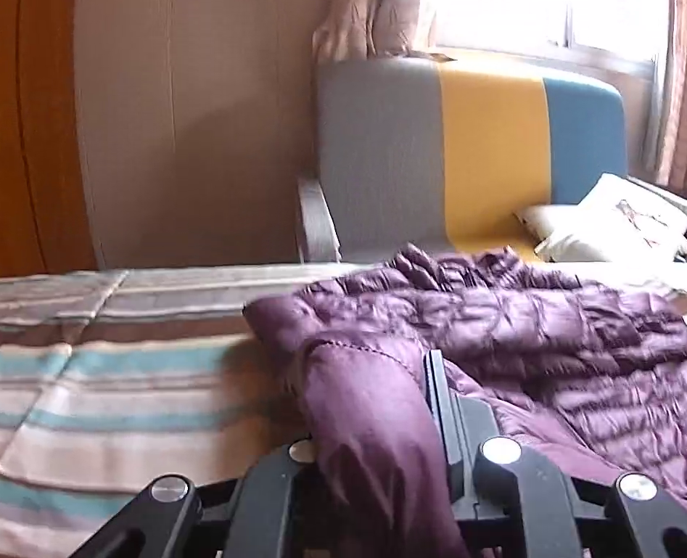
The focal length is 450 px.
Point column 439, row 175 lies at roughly 1.267 m from the camera.
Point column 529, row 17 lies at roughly 1.418 m from the camera.
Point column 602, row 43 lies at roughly 1.449 m from the camera.
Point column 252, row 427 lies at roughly 0.373 m from the camera.
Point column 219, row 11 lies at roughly 1.291 m from the camera.
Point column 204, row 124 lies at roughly 1.462 m from the camera.
